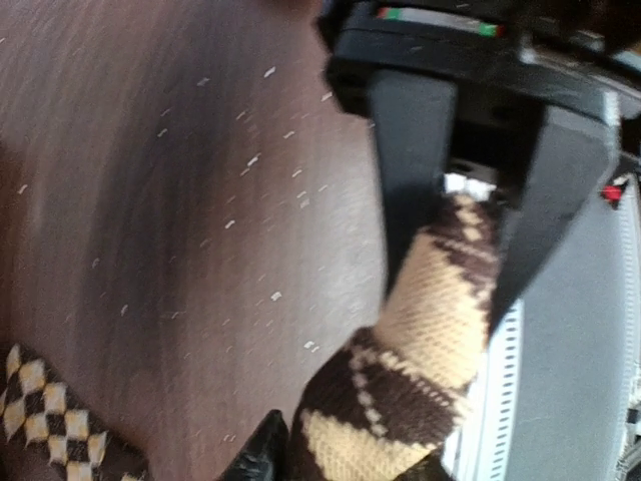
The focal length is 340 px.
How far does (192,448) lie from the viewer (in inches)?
9.46

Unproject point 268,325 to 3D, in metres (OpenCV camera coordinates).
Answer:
(-0.051, 0.062, 0.275)

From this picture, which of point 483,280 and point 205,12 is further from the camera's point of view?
point 205,12

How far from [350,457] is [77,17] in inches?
18.20

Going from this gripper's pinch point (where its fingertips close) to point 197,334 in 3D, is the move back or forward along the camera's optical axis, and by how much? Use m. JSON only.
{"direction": "forward", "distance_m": 0.163}

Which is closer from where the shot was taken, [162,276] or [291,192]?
[162,276]

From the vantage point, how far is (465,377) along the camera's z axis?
0.06m

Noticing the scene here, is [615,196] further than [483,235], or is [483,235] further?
[615,196]

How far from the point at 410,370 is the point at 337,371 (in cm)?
1.7

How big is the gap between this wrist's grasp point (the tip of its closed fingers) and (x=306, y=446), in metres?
0.03

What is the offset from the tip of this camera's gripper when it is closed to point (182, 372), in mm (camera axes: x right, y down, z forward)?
(-122, 47, 155)

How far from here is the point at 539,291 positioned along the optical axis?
37.0 centimetres

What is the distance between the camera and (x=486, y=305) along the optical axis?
0.07 metres

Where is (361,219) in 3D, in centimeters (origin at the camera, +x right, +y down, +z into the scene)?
(2.9, -2.9, 31.1)

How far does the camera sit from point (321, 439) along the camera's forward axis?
6.8 centimetres

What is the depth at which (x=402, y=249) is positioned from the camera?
0.08m

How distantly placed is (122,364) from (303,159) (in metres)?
0.24

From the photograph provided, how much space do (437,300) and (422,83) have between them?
0.162 ft

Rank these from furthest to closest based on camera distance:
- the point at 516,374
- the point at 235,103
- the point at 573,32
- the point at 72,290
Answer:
the point at 516,374, the point at 235,103, the point at 72,290, the point at 573,32

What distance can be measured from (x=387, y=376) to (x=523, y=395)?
39.1 cm

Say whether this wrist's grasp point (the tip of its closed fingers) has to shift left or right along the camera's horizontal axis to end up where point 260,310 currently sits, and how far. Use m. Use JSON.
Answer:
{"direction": "left", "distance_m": 0.058}

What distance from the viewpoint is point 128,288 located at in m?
0.24

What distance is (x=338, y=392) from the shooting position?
7.0cm

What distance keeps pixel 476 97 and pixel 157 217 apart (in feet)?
0.85

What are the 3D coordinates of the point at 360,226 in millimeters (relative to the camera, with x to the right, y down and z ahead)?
(28, -22, 310)

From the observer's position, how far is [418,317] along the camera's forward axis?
2.65 inches

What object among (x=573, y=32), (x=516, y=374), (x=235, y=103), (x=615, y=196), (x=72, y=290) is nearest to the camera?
(x=573, y=32)
